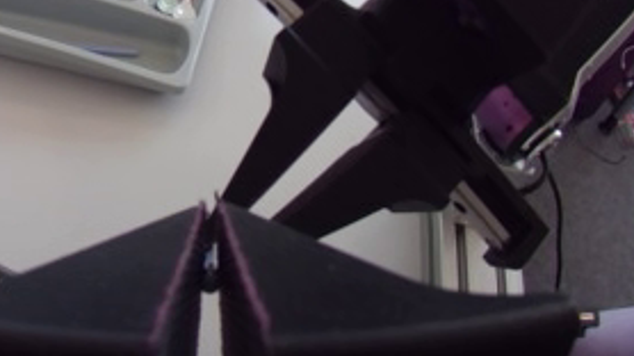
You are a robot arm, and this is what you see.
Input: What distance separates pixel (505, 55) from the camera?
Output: 13.4 cm
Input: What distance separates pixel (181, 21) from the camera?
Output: 49.0 cm
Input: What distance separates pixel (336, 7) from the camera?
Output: 15.9 cm
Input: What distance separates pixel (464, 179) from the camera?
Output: 17.2 cm
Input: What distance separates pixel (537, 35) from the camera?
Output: 11.7 cm
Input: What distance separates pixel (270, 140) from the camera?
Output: 15.8 cm
